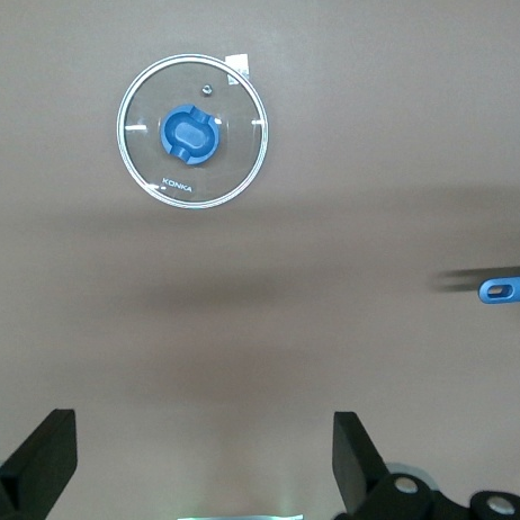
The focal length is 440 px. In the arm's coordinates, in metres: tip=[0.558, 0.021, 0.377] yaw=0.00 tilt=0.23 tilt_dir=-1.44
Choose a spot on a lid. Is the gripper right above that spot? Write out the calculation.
Lid: at (191, 115)
Going straight down, the gripper lands at: (215, 208)
Offset right in the image ~ -0.020 m
Offset up in the image ~ 0.107 m
Image right, in the arm's axes = (cos(yaw), sin(yaw)) = (cos(0.00), sin(0.00)) = (1.000, 0.000)
Image up, in the arm's axes = (-sin(yaw), cos(yaw)) = (0.000, 1.000)
Move = offset right * image right + offset up * image up = -0.020 * (1.000, 0.000) + 0.107 * (0.000, 1.000) = (-0.020, 0.107) m
Target = tip + move = (0.558, 0.021) + (-0.020, 0.107) = (0.538, 0.128) m
Length of the move = sqrt((-0.020)**2 + 0.107**2) = 0.109 m
Lined up (within 0.02 m)? 0.109 >= 0.02, so no
